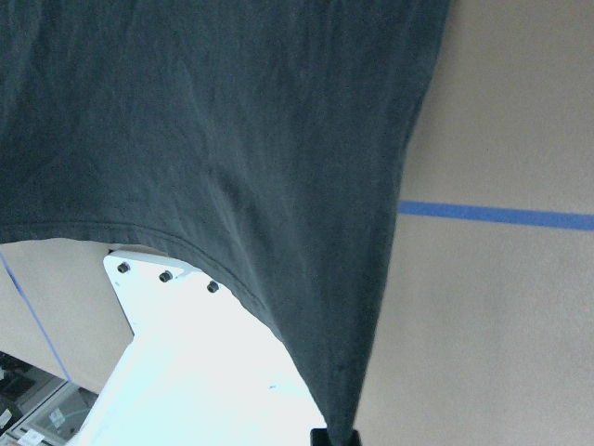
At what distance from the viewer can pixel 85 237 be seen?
424 mm

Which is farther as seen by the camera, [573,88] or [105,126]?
[105,126]

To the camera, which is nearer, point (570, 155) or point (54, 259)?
point (570, 155)

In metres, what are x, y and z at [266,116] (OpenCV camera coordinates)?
(-0.020, -0.067, 0.273)

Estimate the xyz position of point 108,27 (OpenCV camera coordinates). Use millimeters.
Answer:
(-139, -142, 314)

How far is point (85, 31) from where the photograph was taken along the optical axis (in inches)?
12.83

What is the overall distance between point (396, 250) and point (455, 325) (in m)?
0.071

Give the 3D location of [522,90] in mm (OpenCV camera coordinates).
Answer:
(116, -68, 221)

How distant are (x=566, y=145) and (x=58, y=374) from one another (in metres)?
0.835

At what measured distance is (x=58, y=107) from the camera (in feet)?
1.237

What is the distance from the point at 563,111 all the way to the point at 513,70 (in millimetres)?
33

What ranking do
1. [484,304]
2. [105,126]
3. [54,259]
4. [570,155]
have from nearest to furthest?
[570,155] → [484,304] → [105,126] → [54,259]

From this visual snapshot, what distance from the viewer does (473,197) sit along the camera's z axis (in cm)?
26.0

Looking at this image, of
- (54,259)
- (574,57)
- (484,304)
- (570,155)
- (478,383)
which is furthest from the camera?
(54,259)

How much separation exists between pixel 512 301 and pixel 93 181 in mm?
355

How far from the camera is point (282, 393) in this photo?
414mm

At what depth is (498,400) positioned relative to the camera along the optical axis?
1.071 ft

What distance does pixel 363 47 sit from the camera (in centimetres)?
23.9

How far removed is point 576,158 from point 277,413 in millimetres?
323

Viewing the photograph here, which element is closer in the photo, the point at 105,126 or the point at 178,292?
the point at 105,126

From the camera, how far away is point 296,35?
248 millimetres

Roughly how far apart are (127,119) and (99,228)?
4.77 inches

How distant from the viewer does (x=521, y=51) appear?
0.699ft
